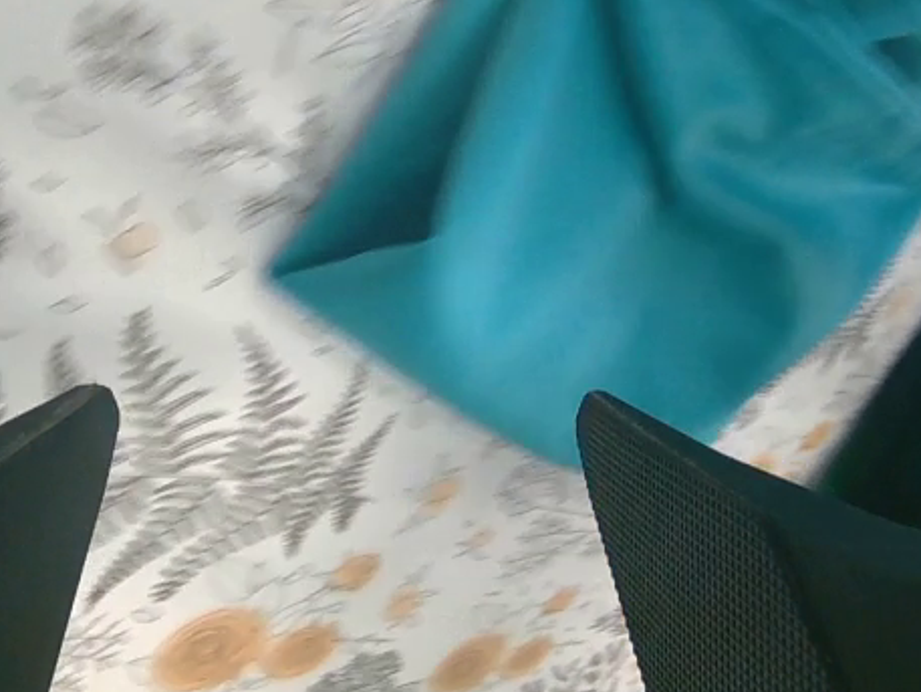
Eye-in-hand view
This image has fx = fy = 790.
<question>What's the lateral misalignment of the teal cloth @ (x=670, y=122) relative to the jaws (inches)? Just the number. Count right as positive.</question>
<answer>+3.5</answer>
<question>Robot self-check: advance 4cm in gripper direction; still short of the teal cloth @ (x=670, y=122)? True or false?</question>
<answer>true</answer>
